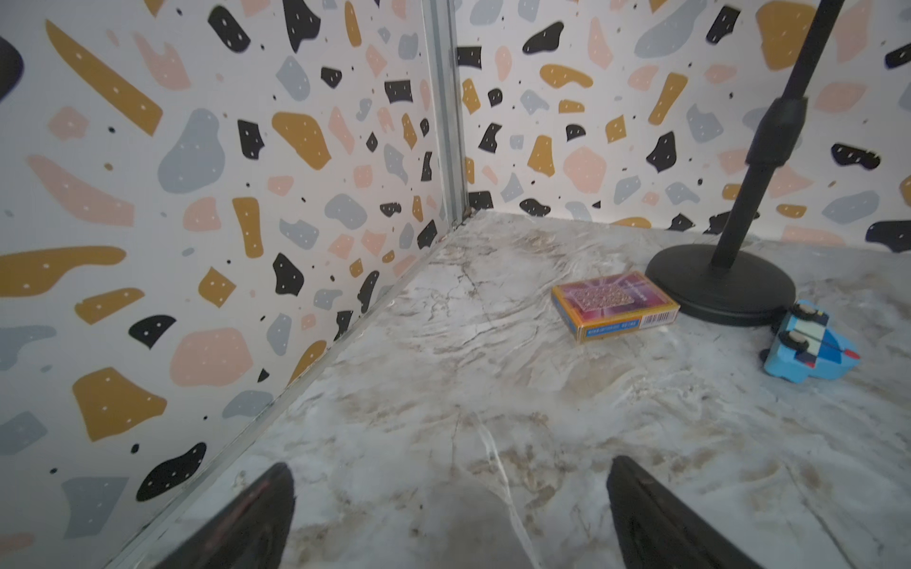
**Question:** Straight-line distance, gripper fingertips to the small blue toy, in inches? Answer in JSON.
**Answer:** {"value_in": 11.1}

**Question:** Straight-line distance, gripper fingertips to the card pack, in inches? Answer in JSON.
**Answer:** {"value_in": 9.6}

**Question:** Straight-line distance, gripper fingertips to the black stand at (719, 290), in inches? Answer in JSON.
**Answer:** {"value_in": 12.2}

